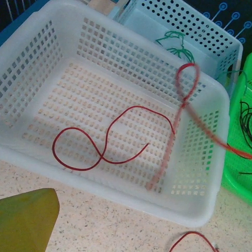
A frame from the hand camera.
Lining up with the white basket at (17, 68) — what's the left/right and up/down move for the gripper?
1. right: 196 mm and up: 15 mm 2. left: 196 mm and up: 15 mm
Answer:
2
how far ahead of the gripper tips is the white basket at (17, 68) along its axis
1. 143 mm 2. 218 mm
Answer:
2
